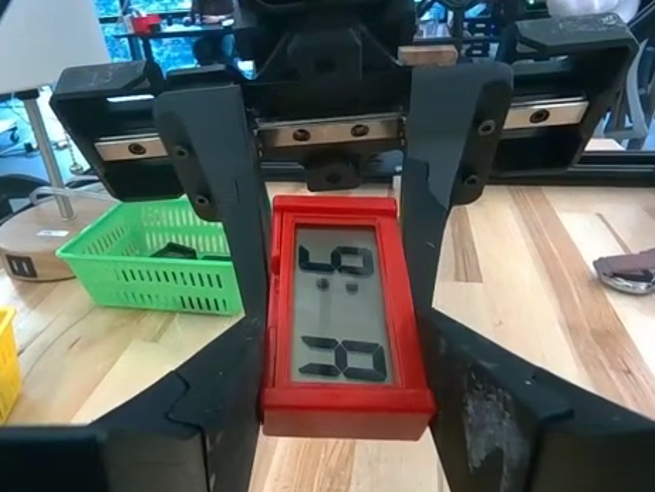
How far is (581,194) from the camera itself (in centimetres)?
53.3

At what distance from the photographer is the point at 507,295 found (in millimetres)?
374

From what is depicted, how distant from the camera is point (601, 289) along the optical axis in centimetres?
37.6

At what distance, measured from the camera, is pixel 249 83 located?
15.3 cm

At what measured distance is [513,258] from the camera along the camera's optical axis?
0.421 metres

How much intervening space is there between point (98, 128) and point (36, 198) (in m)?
0.396

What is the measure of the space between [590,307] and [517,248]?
0.308 ft

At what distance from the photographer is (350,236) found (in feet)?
0.403

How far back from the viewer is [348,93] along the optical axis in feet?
0.510

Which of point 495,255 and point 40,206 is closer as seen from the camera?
point 495,255

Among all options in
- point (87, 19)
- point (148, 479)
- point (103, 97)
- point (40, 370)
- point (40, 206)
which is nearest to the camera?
point (148, 479)

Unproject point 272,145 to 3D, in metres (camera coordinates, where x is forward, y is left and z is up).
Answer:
(0.164, 0.020, 0.036)

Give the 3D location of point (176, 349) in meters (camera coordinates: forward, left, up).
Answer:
(0.330, 0.110, -0.075)

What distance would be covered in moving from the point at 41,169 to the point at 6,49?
3.425 m

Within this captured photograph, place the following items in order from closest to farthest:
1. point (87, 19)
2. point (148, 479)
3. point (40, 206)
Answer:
point (148, 479) < point (87, 19) < point (40, 206)

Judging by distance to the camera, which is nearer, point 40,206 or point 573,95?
point 573,95

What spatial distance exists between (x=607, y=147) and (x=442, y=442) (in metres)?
0.654

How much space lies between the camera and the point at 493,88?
136 millimetres

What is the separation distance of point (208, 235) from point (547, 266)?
306 mm

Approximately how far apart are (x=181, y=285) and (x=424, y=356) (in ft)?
0.924

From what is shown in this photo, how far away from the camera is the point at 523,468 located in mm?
63

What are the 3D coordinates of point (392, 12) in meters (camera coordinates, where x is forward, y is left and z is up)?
(0.151, -0.021, 0.076)

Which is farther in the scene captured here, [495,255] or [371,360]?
[495,255]
